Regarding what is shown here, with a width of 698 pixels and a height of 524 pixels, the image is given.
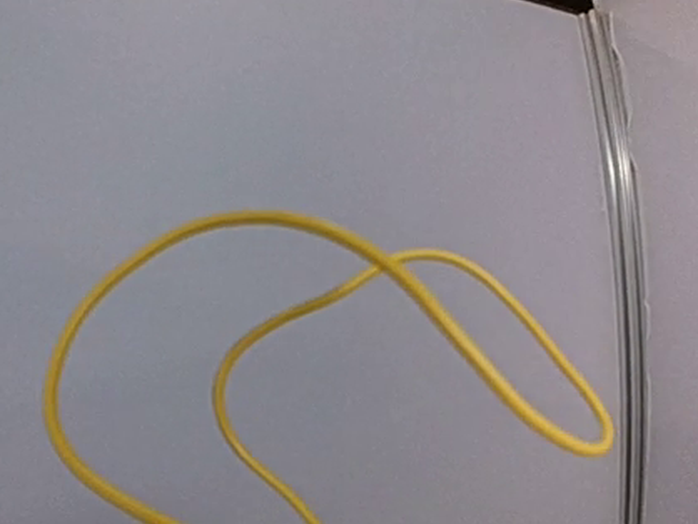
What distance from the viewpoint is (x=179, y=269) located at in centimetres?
47.4

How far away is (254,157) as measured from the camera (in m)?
0.51

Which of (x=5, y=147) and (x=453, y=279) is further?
(x=453, y=279)

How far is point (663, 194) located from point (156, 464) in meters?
0.70

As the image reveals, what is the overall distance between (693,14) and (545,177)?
309 millimetres

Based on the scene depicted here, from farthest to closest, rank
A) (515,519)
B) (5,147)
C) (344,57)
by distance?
1. (515,519)
2. (344,57)
3. (5,147)

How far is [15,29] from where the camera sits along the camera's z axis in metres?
0.41

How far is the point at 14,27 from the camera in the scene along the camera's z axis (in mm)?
405

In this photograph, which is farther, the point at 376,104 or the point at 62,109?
the point at 376,104

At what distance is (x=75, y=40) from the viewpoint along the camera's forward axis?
43.1 cm

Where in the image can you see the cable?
(336, 234)

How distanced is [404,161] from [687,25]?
1.429ft

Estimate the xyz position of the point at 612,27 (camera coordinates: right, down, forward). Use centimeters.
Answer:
(37.5, -34.9, 71.1)

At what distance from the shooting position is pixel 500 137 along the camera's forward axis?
645mm

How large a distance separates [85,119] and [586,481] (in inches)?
30.36

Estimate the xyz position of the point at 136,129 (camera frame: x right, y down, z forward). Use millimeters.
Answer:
(-184, -117, 456)

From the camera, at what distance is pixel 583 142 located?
2.365 feet

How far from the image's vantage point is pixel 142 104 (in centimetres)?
45.9
